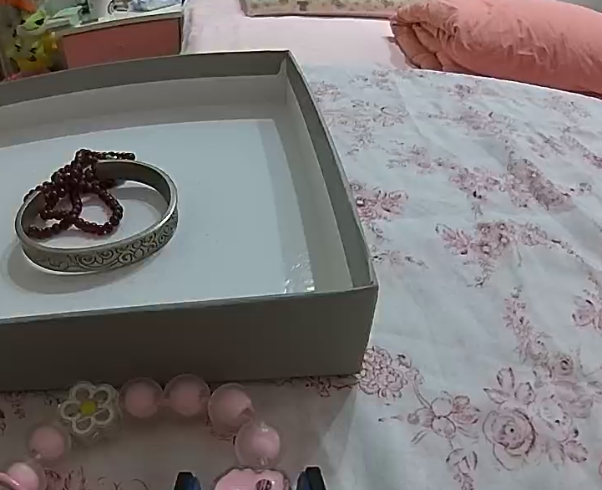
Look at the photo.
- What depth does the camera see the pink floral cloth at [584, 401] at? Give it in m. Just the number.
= 0.146
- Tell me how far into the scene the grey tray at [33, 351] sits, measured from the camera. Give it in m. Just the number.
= 0.124
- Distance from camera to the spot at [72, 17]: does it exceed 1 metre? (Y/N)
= Y
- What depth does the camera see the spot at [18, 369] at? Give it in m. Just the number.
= 0.128
